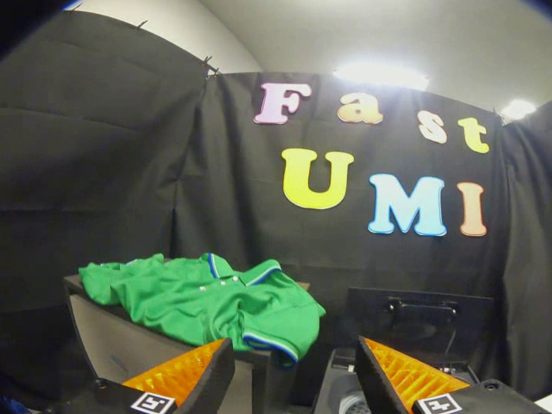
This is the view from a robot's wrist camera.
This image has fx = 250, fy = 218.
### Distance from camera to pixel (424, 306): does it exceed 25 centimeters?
Yes.

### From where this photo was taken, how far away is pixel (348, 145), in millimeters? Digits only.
1133

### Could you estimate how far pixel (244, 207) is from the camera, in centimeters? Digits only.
109.5

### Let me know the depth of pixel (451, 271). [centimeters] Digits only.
88.9

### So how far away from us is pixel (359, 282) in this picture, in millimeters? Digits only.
959

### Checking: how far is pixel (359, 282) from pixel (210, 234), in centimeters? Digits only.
68.5

